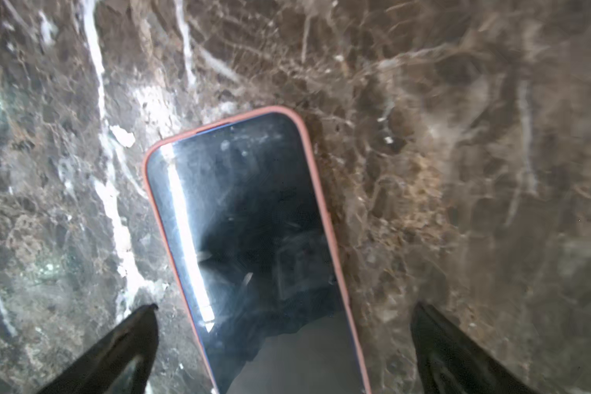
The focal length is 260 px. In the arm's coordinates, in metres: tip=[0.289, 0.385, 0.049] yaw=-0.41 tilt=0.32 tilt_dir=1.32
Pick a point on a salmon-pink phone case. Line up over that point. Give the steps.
Salmon-pink phone case: pixel (267, 109)
Where the gripper would land: (284, 278)
Error right in the picture ≈ -0.007 m
Error up in the picture ≈ 0.071 m
Picture right, in the arm's axes = (cos(yaw), sin(yaw)) = (cos(-0.41), sin(-0.41)) = (0.917, -0.399)
Picture up, in the arm's axes = (-sin(yaw), cos(yaw)) = (0.399, 0.917)
Move = error right × picture right + error up × picture up = -0.007 × (0.917, -0.399) + 0.071 × (0.399, 0.917) = (0.022, 0.068) m
Goal = tip + move = (0.289, 0.385) + (0.022, 0.068) = (0.311, 0.453) m
Length of the move = √(0.022² + 0.068²) = 0.071 m
Already lined up (within 0.02 m)? 0.071 ≥ 0.02, so no
